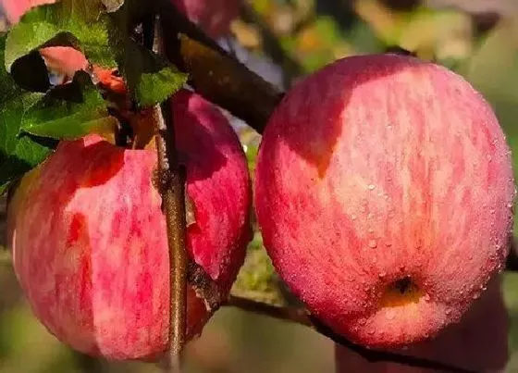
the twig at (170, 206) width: 0.6 cm.
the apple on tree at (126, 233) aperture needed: 8.0 cm.
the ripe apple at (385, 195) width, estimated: 7.6 cm.
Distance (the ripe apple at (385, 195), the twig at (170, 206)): 6.3 cm.
